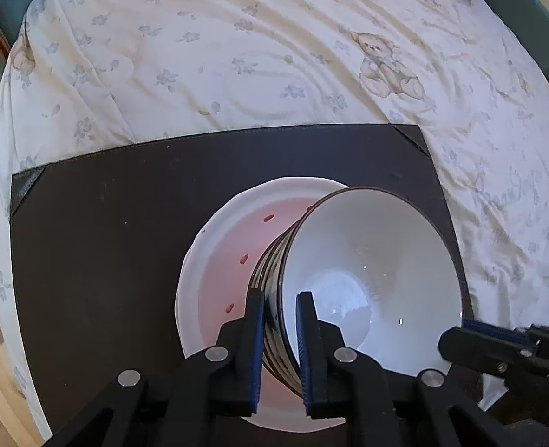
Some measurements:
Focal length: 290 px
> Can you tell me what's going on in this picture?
A dark gripper reaches over a tilted stack of white, brown-rimmed dishes resting on a pink plate, which sits on a dark mat over a pale patterned cloth with a teddy bear on it.
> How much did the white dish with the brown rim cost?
I can't tell what it cost from a photo.
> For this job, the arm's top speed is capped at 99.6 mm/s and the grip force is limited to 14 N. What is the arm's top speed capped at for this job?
The arm's top speed is capped at 99.6 mm/s.
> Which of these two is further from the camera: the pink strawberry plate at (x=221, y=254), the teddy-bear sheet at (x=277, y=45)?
The teddy-bear sheet
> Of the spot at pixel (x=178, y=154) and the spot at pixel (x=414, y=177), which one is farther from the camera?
The spot at pixel (x=414, y=177)
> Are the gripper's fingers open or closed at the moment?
The gripper is open, with a gap between its two dark fingers.
